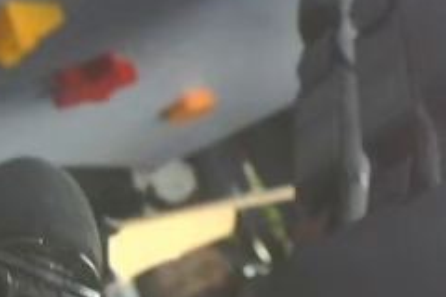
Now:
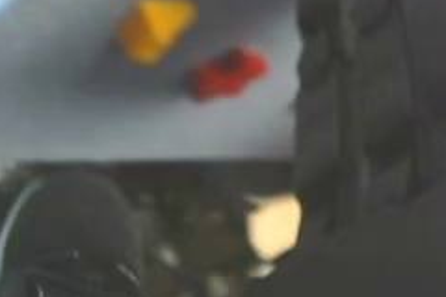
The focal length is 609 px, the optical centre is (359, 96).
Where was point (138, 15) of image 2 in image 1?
[1, 17]
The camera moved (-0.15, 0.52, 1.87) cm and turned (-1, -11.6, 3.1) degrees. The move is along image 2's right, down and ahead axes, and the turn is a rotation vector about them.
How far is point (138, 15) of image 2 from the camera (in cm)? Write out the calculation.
Same point in image 1: (1, 17)
Lens distortion: small
With the camera's turn undone = (1, 17) rotated by (1, 11.6, -3.1) degrees = (147, 28)
Parallax in y = 28 - 15 = 13 px
Pixels from centre = 28 - 96 = -68 px
Depth = (focal length * move down - pixels from centre * move ahead) / parallax = (609 * 0.52 - (-68) * 1.87) / 13 = (316.68 - (-127.16)) / 13 = 443.84 / 13 = 34.1 cm
